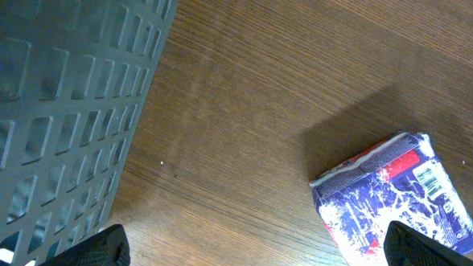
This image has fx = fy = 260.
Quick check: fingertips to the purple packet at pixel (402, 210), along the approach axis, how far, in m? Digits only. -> 0.102
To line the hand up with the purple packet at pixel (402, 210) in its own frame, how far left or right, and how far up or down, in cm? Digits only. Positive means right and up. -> (12.1, -7.3)
